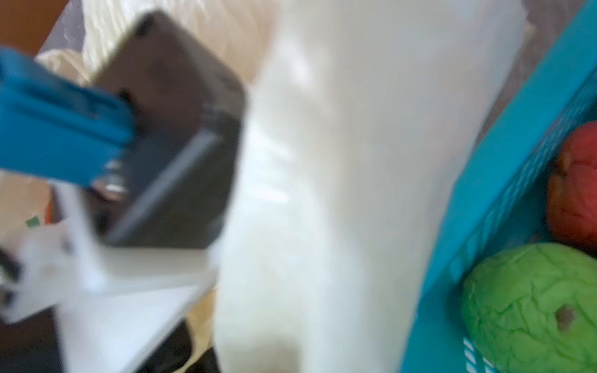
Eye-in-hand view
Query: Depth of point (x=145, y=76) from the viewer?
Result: 0.072 m.
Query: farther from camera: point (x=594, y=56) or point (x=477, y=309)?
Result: Point (x=477, y=309).
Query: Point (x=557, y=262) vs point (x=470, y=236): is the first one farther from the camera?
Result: Yes.
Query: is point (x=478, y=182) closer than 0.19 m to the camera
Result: Yes.
